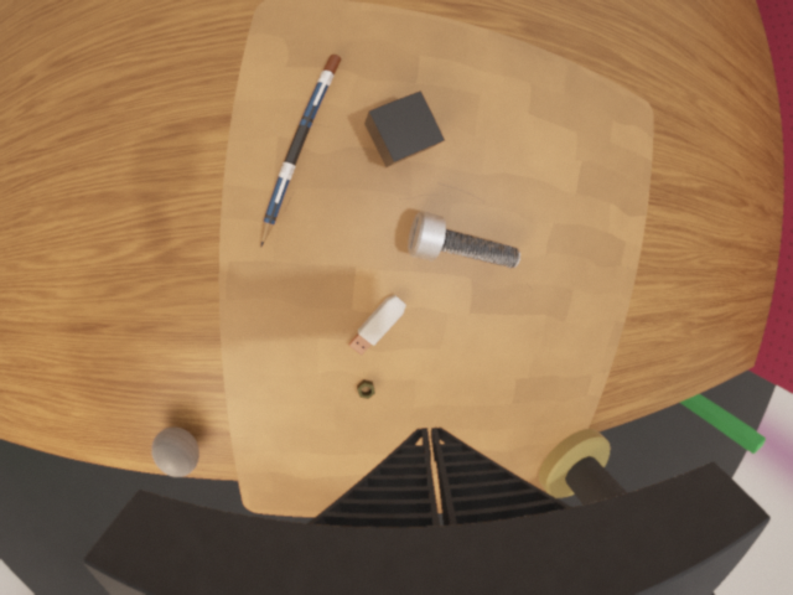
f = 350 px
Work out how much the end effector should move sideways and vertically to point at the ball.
left by 184 mm, down by 89 mm
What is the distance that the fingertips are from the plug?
126 mm
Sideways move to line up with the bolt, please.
right by 25 mm
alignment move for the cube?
left by 9 mm, up by 129 mm
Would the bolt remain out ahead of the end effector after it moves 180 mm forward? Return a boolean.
false
